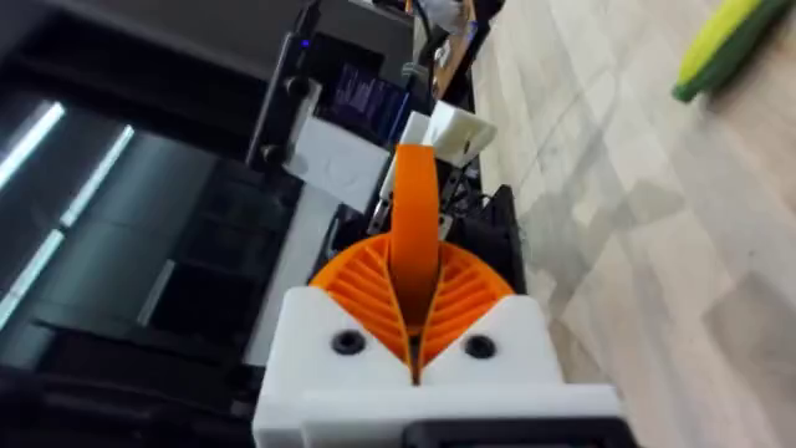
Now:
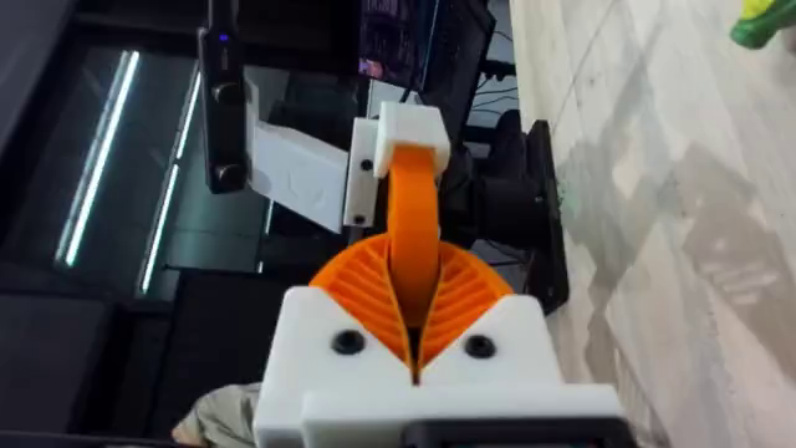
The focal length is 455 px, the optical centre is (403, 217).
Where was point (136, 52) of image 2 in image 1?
[58, 104]
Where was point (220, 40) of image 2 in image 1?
[302, 44]
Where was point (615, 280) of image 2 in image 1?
[576, 288]
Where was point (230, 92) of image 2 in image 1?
[297, 85]
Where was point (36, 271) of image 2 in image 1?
out of view
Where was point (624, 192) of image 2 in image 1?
[584, 221]
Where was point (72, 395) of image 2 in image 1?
out of view
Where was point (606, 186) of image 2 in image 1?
[567, 221]
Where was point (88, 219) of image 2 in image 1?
out of view
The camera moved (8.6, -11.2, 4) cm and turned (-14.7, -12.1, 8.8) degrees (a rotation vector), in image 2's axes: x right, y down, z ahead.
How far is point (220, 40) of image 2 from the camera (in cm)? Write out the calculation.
In image 1: (302, 44)
Lens distortion: small
Without the rotation = (302, 44) rotated by (14.7, 12.1, -8.8) degrees = (355, -86)
Shift in x = 355 - 220 = 135 px
Pixels from centre = 355 - 403 = -48 px
Depth = (focal length * move right - pixels from centre * move ahead) / shift = (455 * 8.6 - (-48) * 4) / 135 = (3913 - (-192)) / 135 = 4105 / 135 = 30.4 cm
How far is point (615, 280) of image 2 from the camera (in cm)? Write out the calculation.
In image 1: (576, 288)
Lens distortion: small
Without the rotation = (576, 288) rotated by (14.7, 12.1, -8.8) degrees = (699, 133)
Shift in y = 133 - 280 = -147 px
Pixels from centre = 133 - 217 = -84 px
Depth = (focal length * move down - pixels from centre * move ahead) / shift = (455 * (-11.2) - (-84) * 4) / (-147) = (-5096 - (-336)) / (-147) = -4760 / (-147) = 32.4 cm
